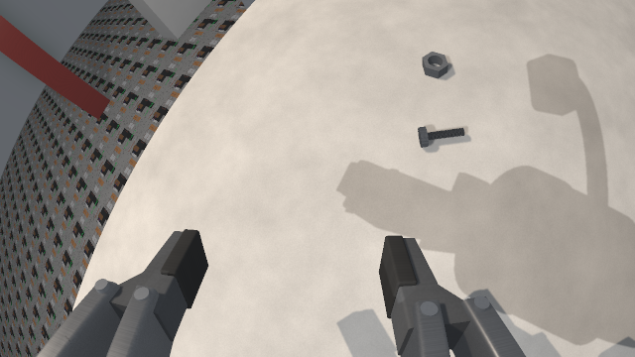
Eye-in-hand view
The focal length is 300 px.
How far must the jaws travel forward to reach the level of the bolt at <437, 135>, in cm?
The remaining forward travel before the fingers are even with the bolt at <437, 135> is 8.0 cm.

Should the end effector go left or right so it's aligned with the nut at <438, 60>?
Compared with the jaws, the nut at <438, 60> is off to the right.

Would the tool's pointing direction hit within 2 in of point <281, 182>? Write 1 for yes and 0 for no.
1

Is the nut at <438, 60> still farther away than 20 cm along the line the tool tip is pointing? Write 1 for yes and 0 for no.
0

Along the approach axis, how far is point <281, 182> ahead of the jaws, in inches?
Along the tool axis, point <281, 182> sits beyond the tool tip by 3.5 in.

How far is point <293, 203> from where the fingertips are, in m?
The straight-line distance between the gripper tips and point <293, 203> is 0.082 m.

